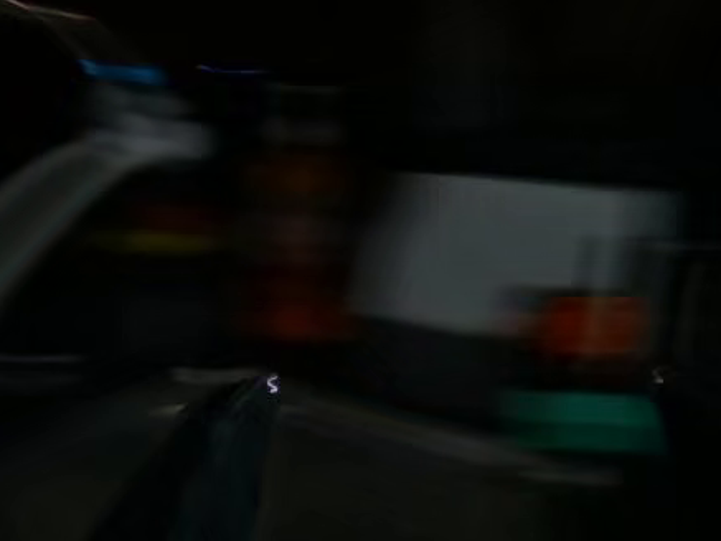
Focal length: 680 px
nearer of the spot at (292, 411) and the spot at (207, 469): spot at (207, 469)
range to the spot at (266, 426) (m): 0.10
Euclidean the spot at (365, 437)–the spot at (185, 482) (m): 0.55
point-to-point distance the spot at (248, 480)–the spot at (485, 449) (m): 0.50
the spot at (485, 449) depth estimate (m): 0.56
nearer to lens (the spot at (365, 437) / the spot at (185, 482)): spot at (185, 482)
